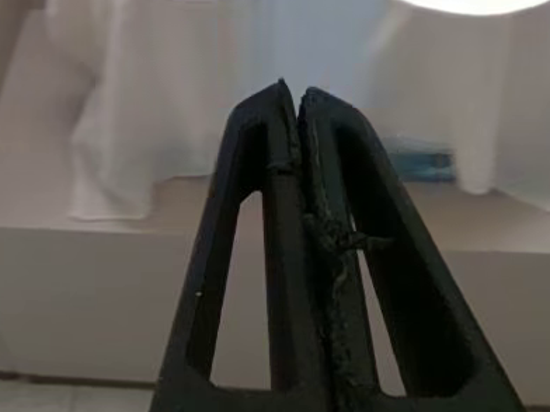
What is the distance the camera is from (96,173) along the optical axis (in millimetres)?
990

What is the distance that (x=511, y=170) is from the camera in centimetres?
93.0

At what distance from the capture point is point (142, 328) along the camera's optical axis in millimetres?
1145

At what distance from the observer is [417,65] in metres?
0.86

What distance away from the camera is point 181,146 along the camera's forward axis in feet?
3.17

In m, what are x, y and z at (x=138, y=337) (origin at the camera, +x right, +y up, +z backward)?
(-0.178, -0.167, -1.167)

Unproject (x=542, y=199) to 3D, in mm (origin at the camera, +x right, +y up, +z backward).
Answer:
(281, 8, -987)

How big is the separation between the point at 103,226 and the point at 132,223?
32mm

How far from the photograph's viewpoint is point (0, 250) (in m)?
1.01

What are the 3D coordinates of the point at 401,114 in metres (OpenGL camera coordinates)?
(0.126, 0.093, -0.927)

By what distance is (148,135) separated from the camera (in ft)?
3.12

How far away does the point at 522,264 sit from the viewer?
987 mm

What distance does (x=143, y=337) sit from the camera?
3.825ft
